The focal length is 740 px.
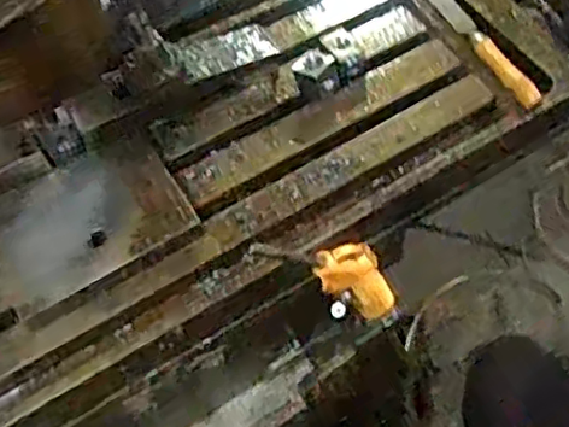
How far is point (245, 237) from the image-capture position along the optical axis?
21.61 inches

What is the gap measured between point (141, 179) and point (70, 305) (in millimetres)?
98

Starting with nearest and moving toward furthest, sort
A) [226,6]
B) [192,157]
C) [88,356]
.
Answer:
[88,356], [192,157], [226,6]

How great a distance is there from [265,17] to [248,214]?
199 mm

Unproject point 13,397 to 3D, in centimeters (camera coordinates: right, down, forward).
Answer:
(-17.0, 11.5, 51.2)

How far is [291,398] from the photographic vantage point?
2.158 feet

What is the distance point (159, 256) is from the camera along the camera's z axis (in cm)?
53.1

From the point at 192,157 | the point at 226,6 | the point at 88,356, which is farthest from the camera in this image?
the point at 226,6

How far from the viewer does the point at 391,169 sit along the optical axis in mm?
568

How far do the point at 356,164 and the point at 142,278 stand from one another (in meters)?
0.175

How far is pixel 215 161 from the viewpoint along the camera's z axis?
57.7 centimetres

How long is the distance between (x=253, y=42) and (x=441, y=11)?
175mm

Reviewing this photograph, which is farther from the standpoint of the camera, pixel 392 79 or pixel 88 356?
pixel 392 79

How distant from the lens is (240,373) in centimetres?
66.9

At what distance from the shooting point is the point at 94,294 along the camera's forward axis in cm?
52.6

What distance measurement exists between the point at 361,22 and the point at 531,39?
15.1 cm

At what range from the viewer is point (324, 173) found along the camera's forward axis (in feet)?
1.872

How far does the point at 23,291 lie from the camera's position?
1.748 feet

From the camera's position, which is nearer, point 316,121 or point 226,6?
point 316,121

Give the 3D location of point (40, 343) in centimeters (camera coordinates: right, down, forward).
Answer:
(-15.7, 8.3, 52.0)

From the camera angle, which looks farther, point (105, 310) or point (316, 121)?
point (316, 121)

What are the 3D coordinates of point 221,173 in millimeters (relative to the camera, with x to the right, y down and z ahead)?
(-47, -31, 572)

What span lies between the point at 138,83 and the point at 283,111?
113 millimetres
